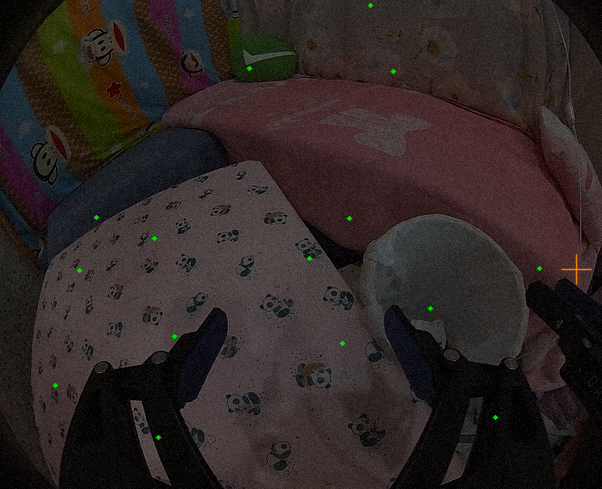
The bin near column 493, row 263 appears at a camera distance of 272mm.
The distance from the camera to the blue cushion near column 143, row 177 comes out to 545mm.
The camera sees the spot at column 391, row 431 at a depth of 153mm.
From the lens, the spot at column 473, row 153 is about 391mm away.
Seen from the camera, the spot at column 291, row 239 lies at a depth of 314mm.
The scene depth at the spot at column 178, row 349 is 76mm.
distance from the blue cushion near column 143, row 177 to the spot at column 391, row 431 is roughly 786mm
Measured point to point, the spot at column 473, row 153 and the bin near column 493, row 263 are 279mm apart.
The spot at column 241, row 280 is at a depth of 276mm.
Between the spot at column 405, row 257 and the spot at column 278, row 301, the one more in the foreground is the spot at column 278, row 301.
